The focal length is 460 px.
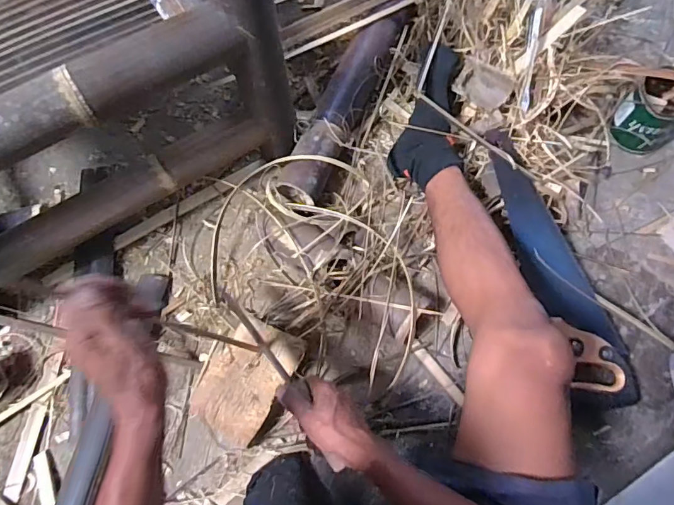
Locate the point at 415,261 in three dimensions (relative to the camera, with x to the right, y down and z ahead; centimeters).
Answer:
(13.2, 1.5, 77.7)

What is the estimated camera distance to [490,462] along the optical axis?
1.727ft

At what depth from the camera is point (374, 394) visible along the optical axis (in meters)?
0.708

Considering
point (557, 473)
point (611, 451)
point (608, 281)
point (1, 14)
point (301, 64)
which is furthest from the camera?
point (301, 64)

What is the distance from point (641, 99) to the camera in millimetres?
767

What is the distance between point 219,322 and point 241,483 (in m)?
0.241

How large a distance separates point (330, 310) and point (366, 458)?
0.259 metres

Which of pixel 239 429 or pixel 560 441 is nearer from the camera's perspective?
pixel 560 441

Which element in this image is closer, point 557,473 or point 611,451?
point 557,473

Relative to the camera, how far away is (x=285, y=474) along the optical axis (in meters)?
0.650

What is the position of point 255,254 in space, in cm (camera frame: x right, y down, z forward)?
(-14.1, 0.4, 79.8)

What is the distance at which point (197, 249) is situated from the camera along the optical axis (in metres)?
0.803

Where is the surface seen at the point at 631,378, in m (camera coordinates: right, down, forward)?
(0.428, 0.184, 0.673)

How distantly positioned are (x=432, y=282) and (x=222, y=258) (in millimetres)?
358

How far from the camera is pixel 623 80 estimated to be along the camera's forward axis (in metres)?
0.838

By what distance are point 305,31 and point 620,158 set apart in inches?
24.01

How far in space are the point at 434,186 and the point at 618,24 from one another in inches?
22.68

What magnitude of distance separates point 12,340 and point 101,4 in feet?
1.751

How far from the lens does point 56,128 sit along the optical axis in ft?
1.691

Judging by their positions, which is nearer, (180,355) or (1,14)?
(1,14)

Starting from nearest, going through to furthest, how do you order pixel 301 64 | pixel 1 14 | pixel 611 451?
pixel 1 14
pixel 611 451
pixel 301 64

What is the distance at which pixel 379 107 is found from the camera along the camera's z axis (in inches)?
34.26

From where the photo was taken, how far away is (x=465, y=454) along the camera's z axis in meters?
0.552
